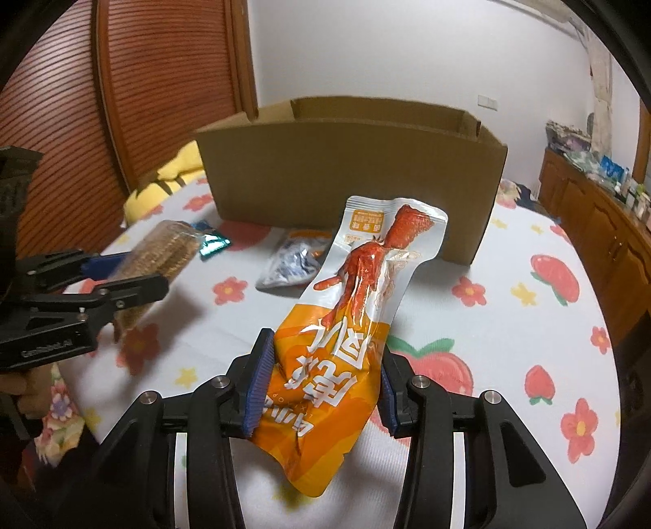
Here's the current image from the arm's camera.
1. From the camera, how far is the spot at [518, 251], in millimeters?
about 222 millimeters
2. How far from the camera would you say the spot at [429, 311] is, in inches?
about 7.2 inches
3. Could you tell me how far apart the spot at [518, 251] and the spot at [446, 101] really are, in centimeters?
about 185.6 centimeters
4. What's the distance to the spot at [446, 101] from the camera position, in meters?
about 1.392 meters
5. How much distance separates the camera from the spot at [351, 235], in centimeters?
about 15.4 centimeters
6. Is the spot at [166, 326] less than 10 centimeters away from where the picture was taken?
no
